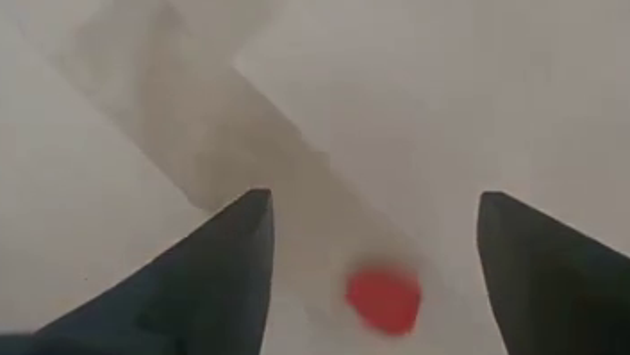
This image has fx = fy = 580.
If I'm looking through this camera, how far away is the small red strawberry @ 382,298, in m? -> It's about 0.219 m away.
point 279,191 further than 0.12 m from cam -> yes
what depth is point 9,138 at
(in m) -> That's 0.222 m.
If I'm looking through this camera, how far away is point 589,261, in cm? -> 7.6 cm, roughly.
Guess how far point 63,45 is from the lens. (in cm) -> Somewhere near 21.7 cm.
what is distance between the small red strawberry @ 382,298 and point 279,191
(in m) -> Somewhere around 0.055 m.
